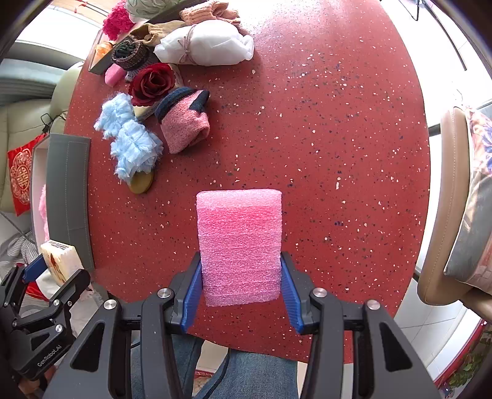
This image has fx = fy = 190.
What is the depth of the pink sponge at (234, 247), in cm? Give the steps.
Physical span ~ 4.5 cm
Edges: (199, 249), (280, 245)
Span in pixels = sqrt((280 - 199)**2 + (249 - 245)**2) = 81 px
Depth = focal length * physical span / span in pixels = 190 * 4.5 / 81 = 10.6 cm
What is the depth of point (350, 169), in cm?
16.2
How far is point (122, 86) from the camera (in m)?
0.23
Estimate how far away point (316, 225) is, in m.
0.18
